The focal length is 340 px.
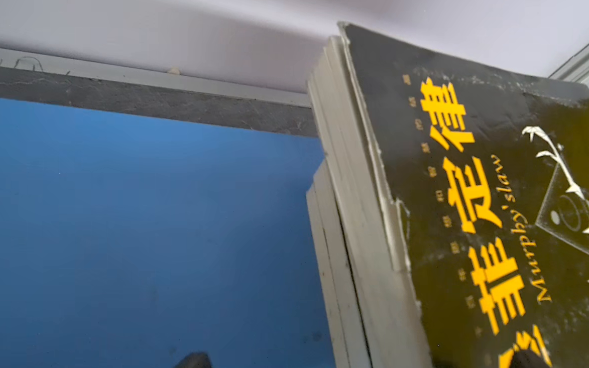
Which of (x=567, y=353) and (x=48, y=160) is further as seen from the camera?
(x=48, y=160)

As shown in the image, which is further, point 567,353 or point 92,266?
point 92,266

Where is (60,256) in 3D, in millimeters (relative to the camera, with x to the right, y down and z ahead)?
(-83, 25, 142)

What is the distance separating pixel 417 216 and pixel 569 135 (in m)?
0.136

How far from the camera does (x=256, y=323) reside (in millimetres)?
152

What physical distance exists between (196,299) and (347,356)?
0.219 ft

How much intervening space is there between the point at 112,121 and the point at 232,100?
0.226m

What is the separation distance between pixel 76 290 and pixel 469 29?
458mm

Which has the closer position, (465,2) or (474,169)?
(474,169)

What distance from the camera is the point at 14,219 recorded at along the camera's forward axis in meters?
0.143

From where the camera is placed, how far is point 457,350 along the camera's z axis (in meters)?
0.091

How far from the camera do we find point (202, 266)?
0.156 metres

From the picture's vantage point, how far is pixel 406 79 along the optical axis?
12.7 centimetres

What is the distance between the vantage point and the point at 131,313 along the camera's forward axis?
0.140 m

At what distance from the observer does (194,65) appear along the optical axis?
391 mm

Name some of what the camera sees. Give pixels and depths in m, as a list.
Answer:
- black book (544,206): 0.135 m

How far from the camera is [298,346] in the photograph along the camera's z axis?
0.153m

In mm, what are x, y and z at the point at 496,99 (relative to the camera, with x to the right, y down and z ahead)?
(98, -39, 150)
